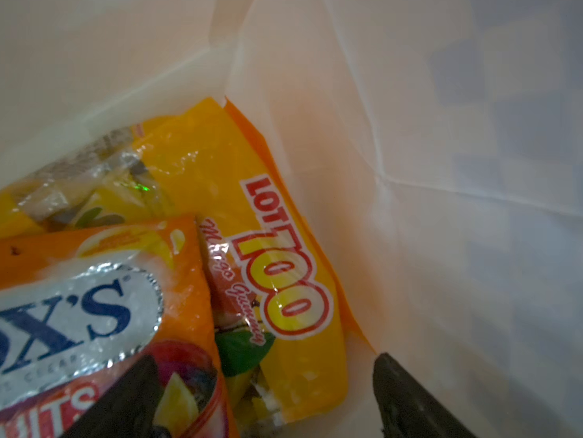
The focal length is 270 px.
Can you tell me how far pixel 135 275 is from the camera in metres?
0.11

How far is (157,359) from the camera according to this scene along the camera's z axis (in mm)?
102

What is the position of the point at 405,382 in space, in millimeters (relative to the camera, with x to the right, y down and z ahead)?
(31, 43, 78)

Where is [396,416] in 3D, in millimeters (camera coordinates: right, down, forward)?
(30, 54, 82)

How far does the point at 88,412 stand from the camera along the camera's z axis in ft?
0.21

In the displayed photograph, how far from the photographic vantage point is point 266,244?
0.14 meters

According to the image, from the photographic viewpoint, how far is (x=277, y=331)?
0.455 feet

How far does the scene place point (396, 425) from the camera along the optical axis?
82 millimetres

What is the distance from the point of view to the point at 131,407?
0.07 metres

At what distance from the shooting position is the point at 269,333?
0.14 meters

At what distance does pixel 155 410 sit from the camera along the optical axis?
0.290 ft
